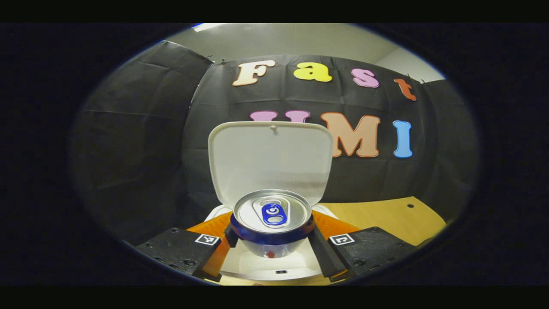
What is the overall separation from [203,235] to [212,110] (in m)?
0.890

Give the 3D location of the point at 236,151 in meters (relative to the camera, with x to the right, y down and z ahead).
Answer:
(-0.061, -0.009, 0.209)

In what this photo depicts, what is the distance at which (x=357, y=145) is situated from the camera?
67.6 cm

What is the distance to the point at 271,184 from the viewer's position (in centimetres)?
23.1

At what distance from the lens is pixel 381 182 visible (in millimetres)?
683

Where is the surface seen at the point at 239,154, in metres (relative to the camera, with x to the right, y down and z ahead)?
(-0.056, -0.003, 0.211)

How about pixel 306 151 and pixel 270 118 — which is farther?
pixel 270 118

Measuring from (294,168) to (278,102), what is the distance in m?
0.637

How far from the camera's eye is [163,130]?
1.988 ft

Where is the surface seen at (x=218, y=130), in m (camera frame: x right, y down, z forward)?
(-0.088, -0.046, 0.196)

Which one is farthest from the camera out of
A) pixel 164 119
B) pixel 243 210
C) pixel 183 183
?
pixel 183 183

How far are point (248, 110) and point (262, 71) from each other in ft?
1.180

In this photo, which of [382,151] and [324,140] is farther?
[382,151]

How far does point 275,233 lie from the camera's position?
0.273 ft

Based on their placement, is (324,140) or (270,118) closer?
(324,140)

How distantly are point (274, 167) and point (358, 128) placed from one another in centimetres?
68.1

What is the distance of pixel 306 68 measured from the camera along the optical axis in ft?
2.327

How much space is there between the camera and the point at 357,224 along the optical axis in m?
0.486

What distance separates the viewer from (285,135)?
0.692ft

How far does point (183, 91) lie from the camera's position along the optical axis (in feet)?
2.273

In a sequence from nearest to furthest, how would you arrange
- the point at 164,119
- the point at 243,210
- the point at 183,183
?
the point at 243,210 → the point at 164,119 → the point at 183,183

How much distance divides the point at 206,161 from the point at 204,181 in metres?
0.158

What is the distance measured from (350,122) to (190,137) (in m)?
1.031
